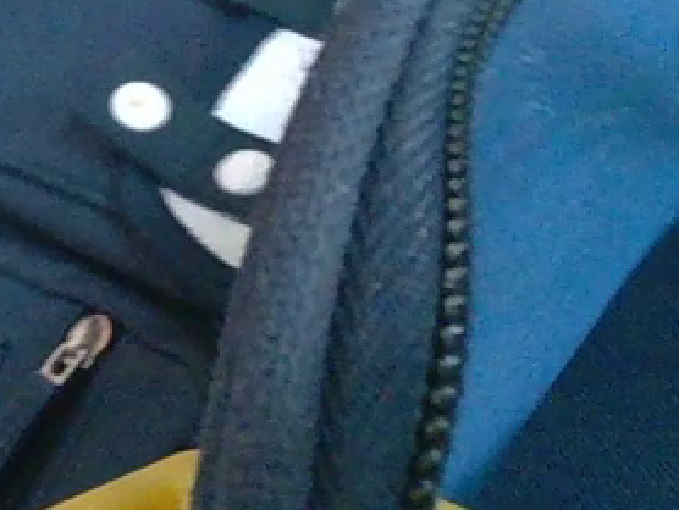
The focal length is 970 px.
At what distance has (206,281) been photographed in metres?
0.218

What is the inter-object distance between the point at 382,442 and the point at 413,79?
0.081 ft

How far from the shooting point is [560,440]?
0.622 feet

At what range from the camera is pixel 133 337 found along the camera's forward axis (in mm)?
222

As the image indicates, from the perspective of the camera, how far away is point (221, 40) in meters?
0.253

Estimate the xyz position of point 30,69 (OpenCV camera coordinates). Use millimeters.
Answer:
(-86, -51, 258)

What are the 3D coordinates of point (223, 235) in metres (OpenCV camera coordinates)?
(-0.027, -0.005, 0.222)

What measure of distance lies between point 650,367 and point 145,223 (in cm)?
11.3

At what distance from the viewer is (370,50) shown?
67 mm

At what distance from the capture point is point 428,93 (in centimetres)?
6.8

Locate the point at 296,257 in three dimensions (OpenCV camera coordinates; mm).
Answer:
(-3, 0, 61)

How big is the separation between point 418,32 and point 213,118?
6.85 inches

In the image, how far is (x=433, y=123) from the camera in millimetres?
68

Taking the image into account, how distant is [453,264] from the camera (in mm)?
66

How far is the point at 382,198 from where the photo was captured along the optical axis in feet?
0.211
